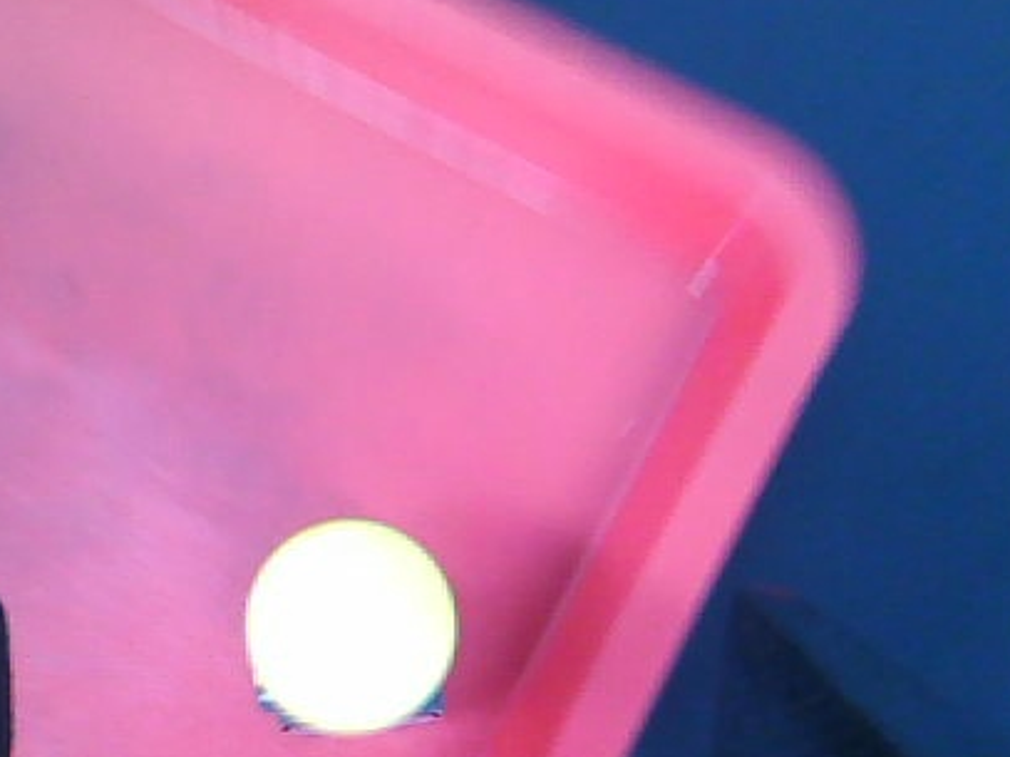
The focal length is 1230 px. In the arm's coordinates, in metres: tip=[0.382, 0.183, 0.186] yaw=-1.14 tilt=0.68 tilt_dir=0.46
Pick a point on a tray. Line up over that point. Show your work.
Tray: at (222, 229)
Where the gripper would land: (363, 731)
Offset right in the image: about -0.042 m
Offset up in the image: about 0.139 m
Image right, in the arm's axes = (cos(yaw), sin(yaw)) = (cos(-1.14), sin(-1.14)) = (0.418, -0.909)
Image up, in the arm's axes = (-sin(yaw), cos(yaw)) = (0.909, 0.418)
Move = offset right * image right + offset up * image up = -0.042 * (0.418, -0.909) + 0.139 * (0.909, 0.418) = (0.109, 0.096) m
New position = tip + move = (0.382, 0.183) + (0.109, 0.096) = (0.491, 0.279) m
Distance to move = sqrt(0.109^2 + 0.096^2) = 0.145 m
Already lined up (within 0.02 m)? 0.145 >= 0.02, so no
